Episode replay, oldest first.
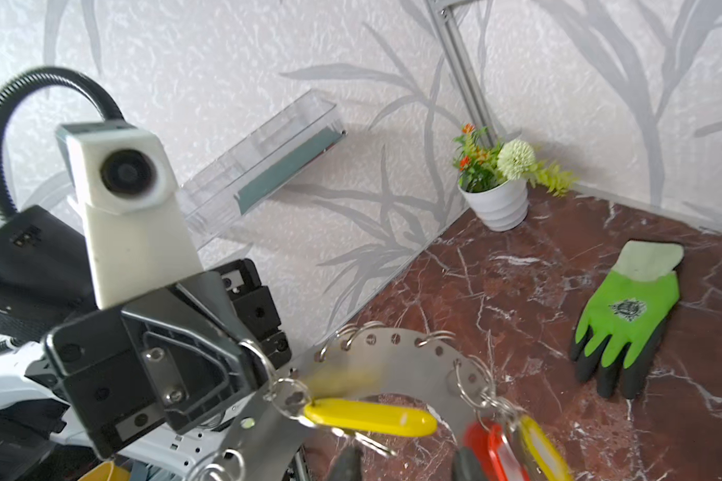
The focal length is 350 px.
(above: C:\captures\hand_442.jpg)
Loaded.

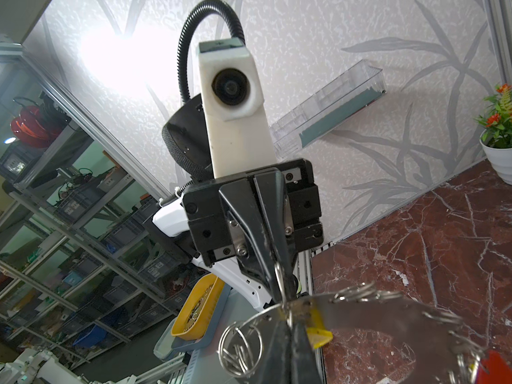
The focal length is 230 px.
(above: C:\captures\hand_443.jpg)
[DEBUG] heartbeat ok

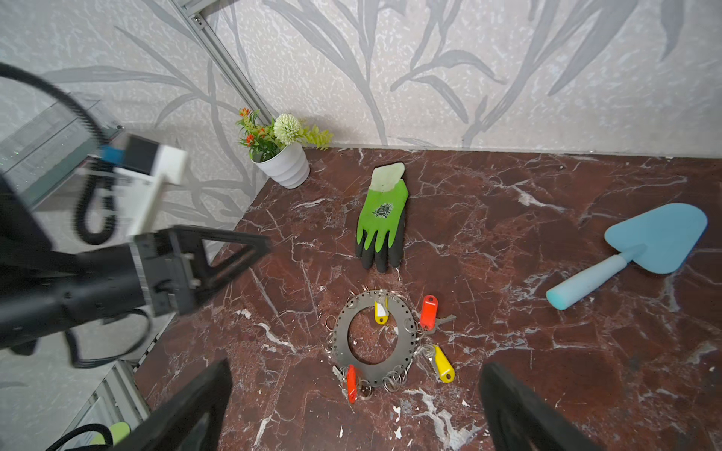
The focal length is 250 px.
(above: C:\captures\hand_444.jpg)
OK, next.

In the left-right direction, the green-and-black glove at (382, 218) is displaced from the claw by 6.7 cm right.
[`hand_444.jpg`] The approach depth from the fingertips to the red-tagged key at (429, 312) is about 22.9 cm.
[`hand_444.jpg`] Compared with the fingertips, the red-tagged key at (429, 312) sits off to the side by 12.2 cm right.
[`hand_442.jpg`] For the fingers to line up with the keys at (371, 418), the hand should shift 1.0 cm left.
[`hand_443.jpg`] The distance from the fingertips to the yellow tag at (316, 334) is 2.6 cm.
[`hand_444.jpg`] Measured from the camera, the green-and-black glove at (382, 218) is 50.6 cm away.
